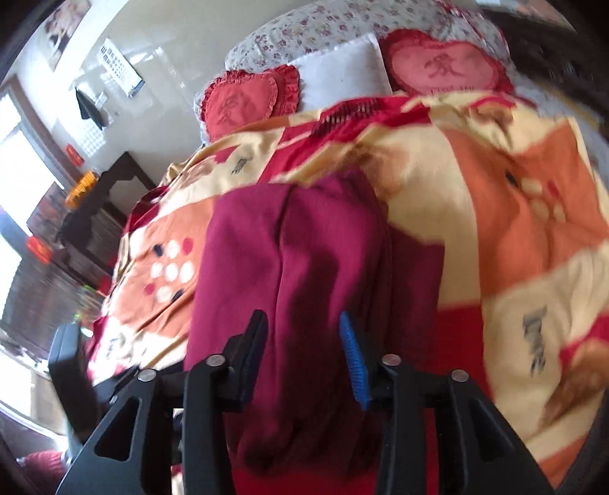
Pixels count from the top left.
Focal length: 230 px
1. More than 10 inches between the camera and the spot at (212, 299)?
no
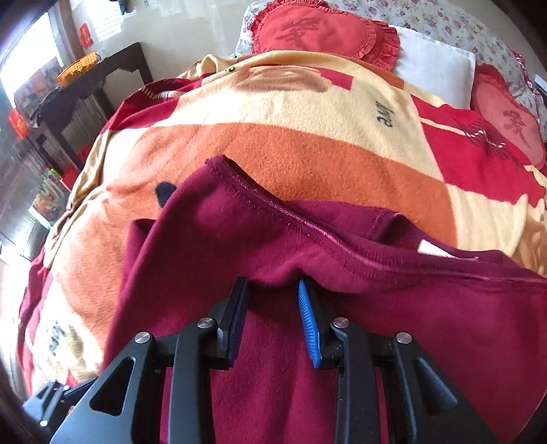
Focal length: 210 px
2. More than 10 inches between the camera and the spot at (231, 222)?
no
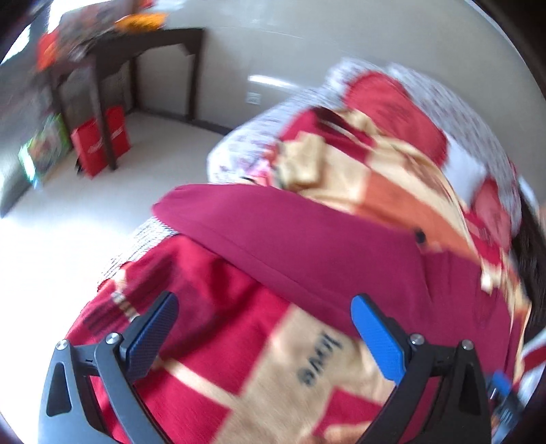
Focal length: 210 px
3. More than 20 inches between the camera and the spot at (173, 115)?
yes
